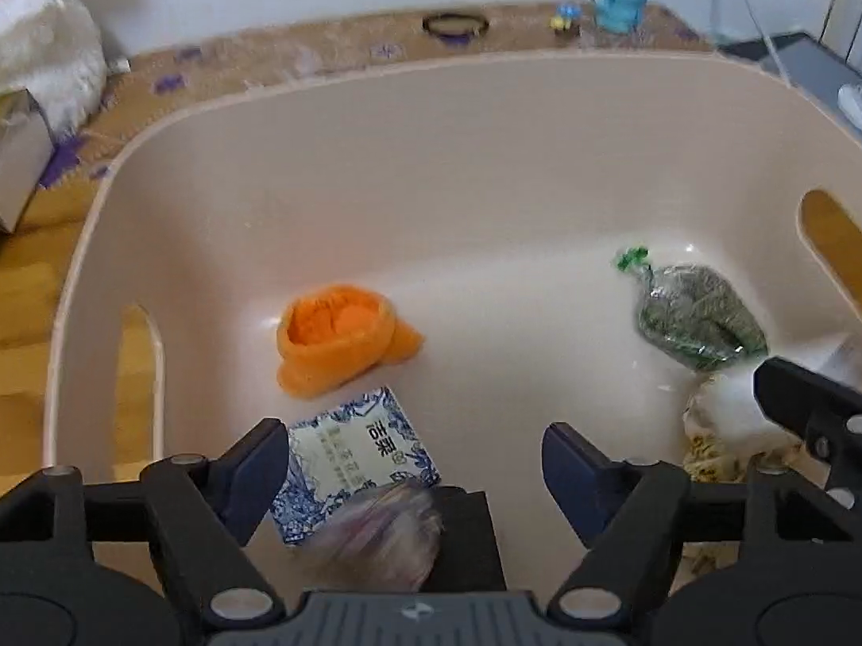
Relative to the beige plastic bin at <480, 192>, the green packet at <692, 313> is on the right in the image.
In this picture, the green packet is positioned, with respect to the orange cloth at <334, 332>, to the right.
Moving the green packet over to the plush lamb requires a horizontal shift in the frame to the left.
Along the image's vertical axis, the orange cloth at <334, 332> is displaced from the plush lamb in this direction: down.
The answer for where the beige plastic bin at <480, 192> is vertically in the image relative to the orange cloth at <334, 332> is up.
The vertical direction in the picture that takes the green packet to the beige plastic bin at <480, 192> is up.
